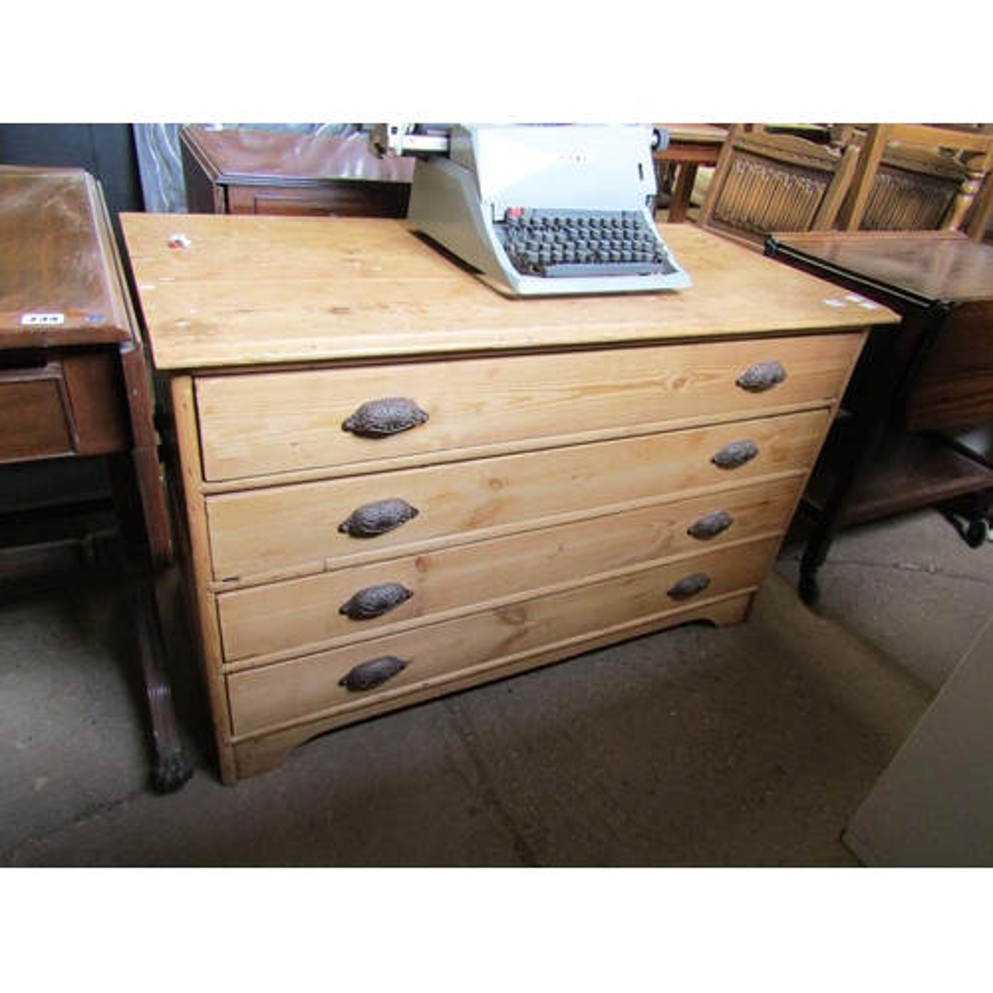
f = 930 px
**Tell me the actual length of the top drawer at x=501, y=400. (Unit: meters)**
0.89

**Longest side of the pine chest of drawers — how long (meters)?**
0.96

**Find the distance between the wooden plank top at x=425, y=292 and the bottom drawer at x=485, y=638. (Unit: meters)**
0.59

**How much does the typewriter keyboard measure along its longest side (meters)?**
0.25

